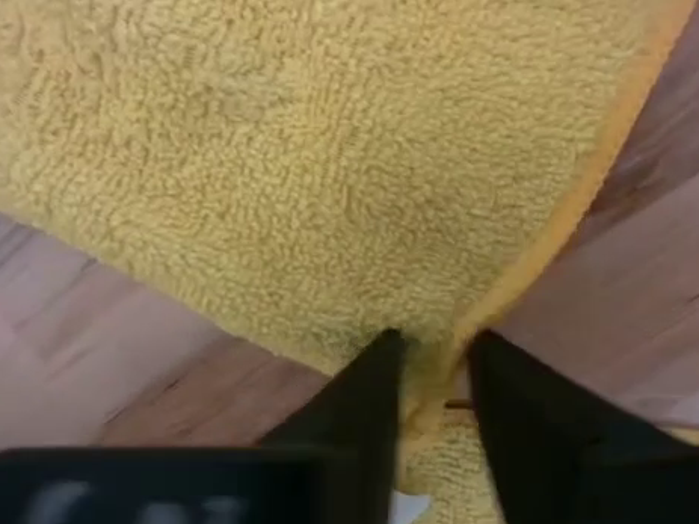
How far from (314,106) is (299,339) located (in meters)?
0.05

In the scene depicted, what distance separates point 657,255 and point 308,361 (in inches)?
3.13

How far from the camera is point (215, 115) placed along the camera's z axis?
10.0cm

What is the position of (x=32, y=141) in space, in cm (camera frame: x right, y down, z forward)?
(-6.5, -2.5, 10.6)

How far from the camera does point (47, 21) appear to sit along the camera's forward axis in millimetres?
100

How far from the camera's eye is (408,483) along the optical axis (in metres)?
0.12

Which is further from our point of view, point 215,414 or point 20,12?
point 215,414

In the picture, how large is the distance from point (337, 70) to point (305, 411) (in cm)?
6.3

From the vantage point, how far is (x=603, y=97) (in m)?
0.09

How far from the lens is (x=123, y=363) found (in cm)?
12.4

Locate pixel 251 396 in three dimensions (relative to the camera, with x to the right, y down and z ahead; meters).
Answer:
(-0.024, 0.033, 0.121)

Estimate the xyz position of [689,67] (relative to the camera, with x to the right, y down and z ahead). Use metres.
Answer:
(0.065, -0.038, 0.089)

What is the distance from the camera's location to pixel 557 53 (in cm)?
8.8

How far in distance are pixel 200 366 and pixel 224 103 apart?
0.201ft

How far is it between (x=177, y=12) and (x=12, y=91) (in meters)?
0.04

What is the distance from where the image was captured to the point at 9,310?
0.410ft

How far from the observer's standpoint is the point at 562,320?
0.343 feet

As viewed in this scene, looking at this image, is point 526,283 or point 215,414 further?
point 215,414

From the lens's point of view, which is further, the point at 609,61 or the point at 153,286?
the point at 153,286

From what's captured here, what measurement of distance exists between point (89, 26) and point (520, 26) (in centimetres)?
8.3

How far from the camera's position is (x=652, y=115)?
0.09m
